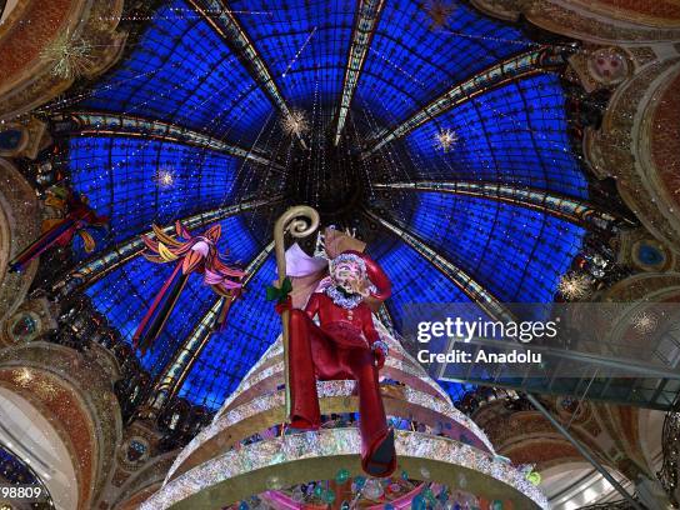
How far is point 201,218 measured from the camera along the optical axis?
59.6ft

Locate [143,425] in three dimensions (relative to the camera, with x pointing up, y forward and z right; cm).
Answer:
(-507, 1711, -585)

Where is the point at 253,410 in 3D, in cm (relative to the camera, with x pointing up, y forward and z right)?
(-145, 538, -81)

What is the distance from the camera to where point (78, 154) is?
15362 mm

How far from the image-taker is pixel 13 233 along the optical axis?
1399cm

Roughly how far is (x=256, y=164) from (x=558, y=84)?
9.29 metres

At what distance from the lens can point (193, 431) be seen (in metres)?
17.8

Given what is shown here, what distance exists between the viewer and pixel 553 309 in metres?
16.8

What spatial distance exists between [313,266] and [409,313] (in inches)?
494

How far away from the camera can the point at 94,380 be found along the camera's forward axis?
1666cm

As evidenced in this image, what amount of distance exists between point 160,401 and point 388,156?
1063cm

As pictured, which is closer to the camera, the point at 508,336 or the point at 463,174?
the point at 508,336

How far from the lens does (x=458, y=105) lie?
16.9m

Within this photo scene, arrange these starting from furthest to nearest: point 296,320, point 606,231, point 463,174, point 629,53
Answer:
point 463,174 > point 606,231 > point 629,53 > point 296,320

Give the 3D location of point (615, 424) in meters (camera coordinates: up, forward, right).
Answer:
(-4.64, 15.93, 7.55)

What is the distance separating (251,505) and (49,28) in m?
10.8

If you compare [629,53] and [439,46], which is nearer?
[629,53]

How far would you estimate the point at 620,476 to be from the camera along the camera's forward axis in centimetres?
1554

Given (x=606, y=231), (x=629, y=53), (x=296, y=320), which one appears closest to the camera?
(x=296, y=320)

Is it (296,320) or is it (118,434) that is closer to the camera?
(296,320)

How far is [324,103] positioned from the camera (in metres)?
18.1

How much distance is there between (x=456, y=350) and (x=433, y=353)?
49 centimetres

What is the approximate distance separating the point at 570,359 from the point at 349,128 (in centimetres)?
1018
